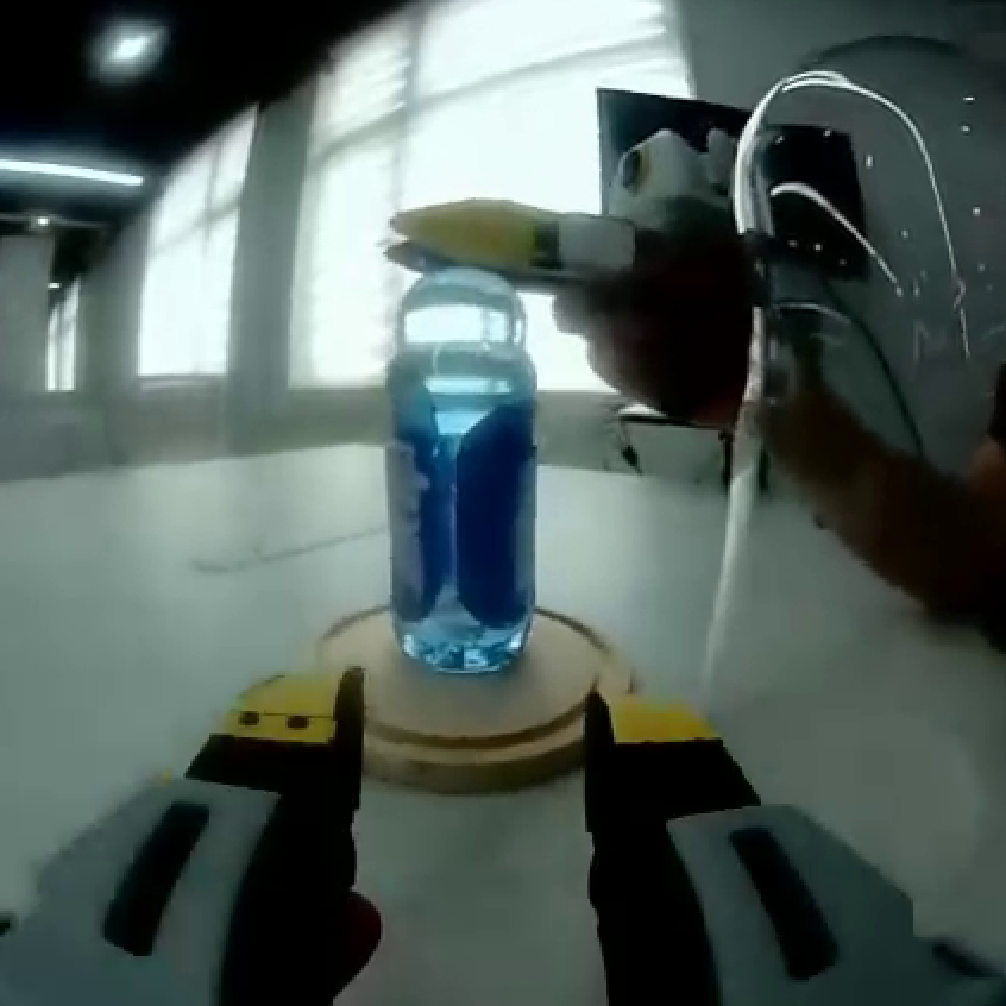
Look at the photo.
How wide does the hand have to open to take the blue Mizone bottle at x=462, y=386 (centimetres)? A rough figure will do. about 6 cm
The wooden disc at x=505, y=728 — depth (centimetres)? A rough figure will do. about 18 cm
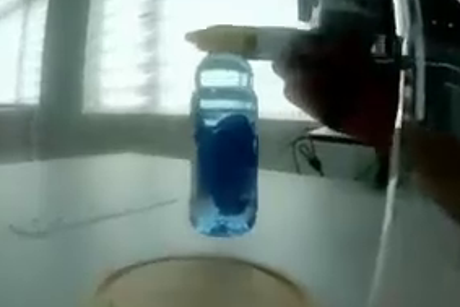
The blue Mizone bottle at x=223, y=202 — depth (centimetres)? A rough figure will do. about 33 cm
